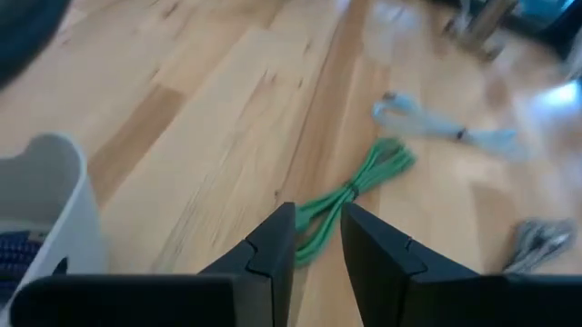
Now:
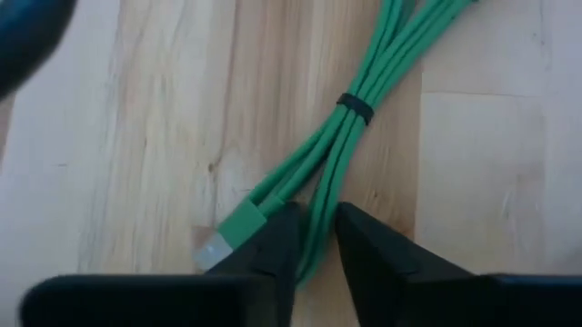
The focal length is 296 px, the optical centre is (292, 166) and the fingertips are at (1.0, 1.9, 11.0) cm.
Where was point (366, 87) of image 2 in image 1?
[359, 180]
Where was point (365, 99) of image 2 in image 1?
[357, 185]
